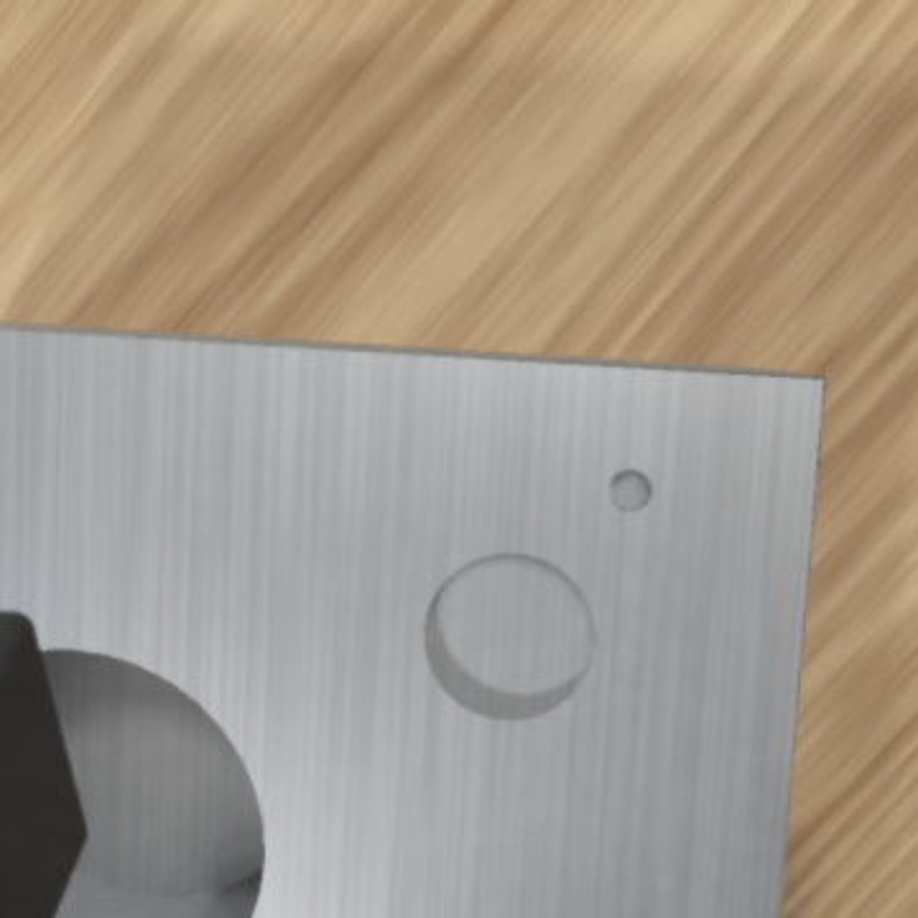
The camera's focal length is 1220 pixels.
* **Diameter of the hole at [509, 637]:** 2 centimeters
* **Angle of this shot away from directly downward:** 7°
